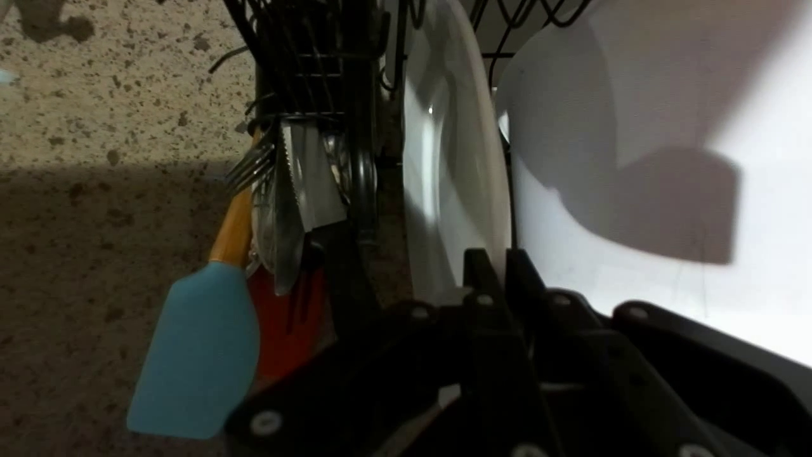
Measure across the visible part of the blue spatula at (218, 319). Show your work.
Actual span ≈ 5.5 cm
Endpoints: (165, 301), (258, 333)
Span in the image = √((258 - 165)² + (333 - 301)²) = 98 px
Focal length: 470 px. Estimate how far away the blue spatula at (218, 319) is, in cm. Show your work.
Distance = focal length × actual span / span in the image = 470 × 5.5 / 98 = 26.4 cm
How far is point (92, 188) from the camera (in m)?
0.387
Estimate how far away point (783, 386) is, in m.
0.093
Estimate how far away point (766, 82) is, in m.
0.146
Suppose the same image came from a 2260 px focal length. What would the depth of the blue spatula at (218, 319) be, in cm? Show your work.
Distance = focal length × actual span / span in the image = 2260 × 5.5 / 98 = 126.8 cm
